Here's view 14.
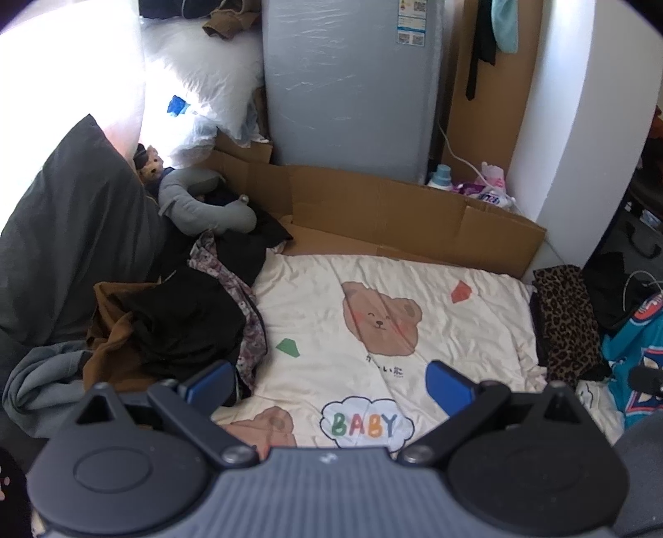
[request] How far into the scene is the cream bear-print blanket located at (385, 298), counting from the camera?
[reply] 29.6 in
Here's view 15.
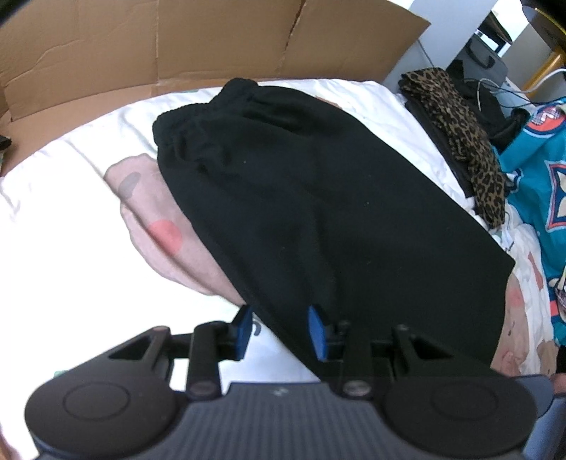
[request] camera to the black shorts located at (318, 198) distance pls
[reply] 10.2 in
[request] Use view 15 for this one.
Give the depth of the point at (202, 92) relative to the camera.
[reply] 12.5 in
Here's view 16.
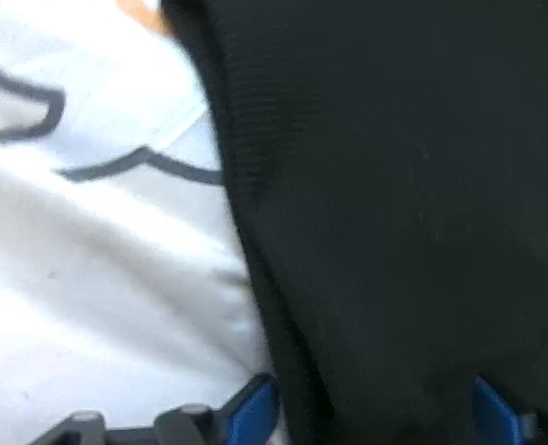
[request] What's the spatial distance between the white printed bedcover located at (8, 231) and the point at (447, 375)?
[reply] 5.8 in
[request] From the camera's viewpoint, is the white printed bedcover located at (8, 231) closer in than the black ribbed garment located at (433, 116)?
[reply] yes
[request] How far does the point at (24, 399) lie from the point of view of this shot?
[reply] 4.3 in
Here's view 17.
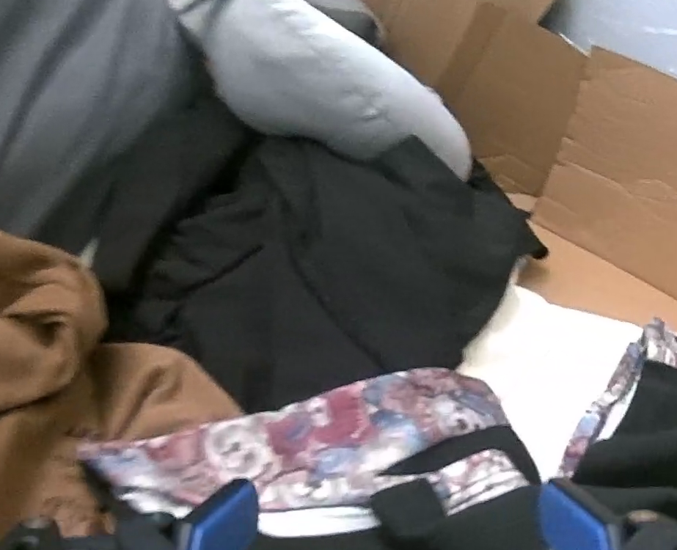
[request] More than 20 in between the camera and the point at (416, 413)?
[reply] no
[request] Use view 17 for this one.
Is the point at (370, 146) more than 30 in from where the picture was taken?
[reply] no
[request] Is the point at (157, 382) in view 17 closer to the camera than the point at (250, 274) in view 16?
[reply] no
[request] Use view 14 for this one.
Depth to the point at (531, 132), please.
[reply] 26.1 in
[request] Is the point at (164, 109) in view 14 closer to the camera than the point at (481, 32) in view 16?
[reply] no
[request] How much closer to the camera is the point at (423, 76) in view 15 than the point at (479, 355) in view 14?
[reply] 10.5 in
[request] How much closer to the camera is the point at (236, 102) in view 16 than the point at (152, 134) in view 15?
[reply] 5.2 in
